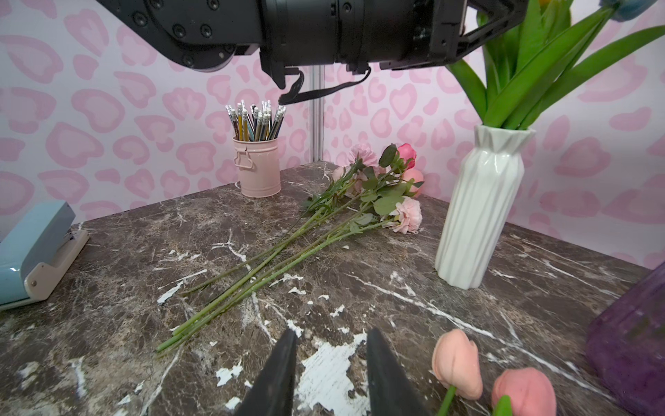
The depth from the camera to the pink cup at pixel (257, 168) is 19.2 inches.
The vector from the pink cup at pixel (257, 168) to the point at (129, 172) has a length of 11.1 inches.
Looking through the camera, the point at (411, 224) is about 15.5 inches away.
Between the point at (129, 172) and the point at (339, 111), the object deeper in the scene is the point at (339, 111).
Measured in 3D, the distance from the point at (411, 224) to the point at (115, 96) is 23.7 inches.
